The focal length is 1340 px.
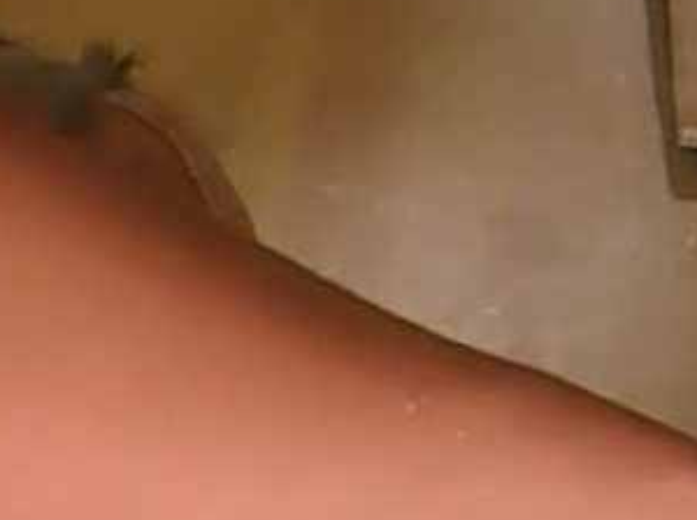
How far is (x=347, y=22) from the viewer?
783mm

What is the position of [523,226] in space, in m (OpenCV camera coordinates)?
(0.096, -0.018, 0.727)

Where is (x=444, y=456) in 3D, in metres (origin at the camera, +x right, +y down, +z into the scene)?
(0.023, 0.046, 0.319)

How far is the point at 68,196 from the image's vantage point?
0.997ft

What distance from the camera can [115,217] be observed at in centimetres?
30.6

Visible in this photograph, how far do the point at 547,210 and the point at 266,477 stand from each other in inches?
17.57

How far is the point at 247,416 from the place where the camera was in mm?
305

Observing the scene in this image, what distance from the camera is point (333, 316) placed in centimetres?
32.4

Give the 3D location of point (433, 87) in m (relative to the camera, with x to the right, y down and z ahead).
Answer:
(0.049, -0.099, 0.765)

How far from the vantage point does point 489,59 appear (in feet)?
2.522

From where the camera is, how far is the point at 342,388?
313 mm

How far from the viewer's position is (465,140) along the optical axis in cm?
75.0

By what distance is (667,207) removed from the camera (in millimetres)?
706

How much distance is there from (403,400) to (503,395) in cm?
2.7

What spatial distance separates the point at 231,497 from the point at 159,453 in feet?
0.063
